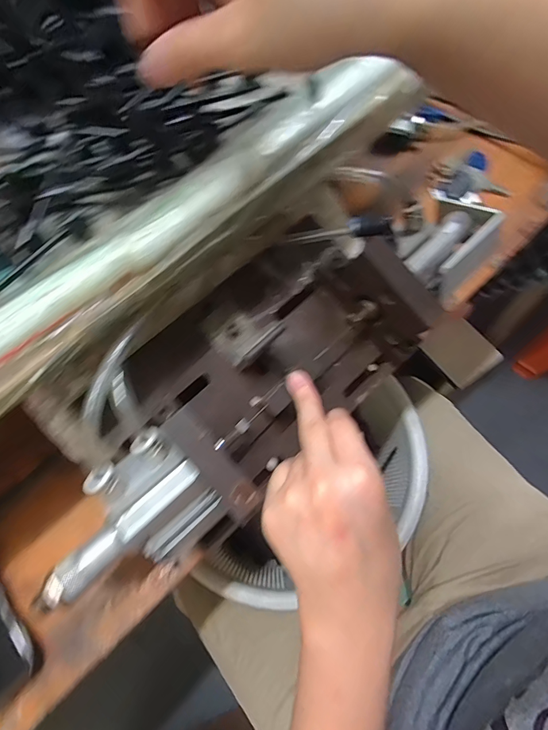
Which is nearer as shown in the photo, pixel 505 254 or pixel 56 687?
pixel 56 687

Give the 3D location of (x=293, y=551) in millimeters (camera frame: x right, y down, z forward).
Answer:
(10, 100, 204)

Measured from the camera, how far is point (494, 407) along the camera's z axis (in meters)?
1.130

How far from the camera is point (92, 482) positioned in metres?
0.204

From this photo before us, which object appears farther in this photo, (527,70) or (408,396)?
(408,396)

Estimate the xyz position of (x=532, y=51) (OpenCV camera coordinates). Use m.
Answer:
(0.109, -0.132, 0.177)

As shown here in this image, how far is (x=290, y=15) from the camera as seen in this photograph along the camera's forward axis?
0.166 metres

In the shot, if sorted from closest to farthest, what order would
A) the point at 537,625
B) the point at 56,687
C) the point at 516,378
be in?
the point at 56,687
the point at 537,625
the point at 516,378

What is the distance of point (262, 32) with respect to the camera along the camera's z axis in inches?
6.78

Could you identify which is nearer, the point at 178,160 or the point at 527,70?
the point at 527,70

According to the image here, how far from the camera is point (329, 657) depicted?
195 mm

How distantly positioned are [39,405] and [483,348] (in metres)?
0.977

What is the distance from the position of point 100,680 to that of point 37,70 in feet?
3.317

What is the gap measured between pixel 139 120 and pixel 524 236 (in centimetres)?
38.1

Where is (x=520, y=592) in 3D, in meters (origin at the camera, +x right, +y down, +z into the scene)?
(0.234, 0.218, 0.372)

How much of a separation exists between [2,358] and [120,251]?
82 mm

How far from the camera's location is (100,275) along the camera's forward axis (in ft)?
0.675

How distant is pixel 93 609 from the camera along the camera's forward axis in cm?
27.0

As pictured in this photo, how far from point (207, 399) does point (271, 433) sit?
0.057 m

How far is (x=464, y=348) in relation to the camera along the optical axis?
96.6 cm

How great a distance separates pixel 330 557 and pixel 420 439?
13.57 inches

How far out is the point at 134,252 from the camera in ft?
0.695

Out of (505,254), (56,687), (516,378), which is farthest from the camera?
(516,378)
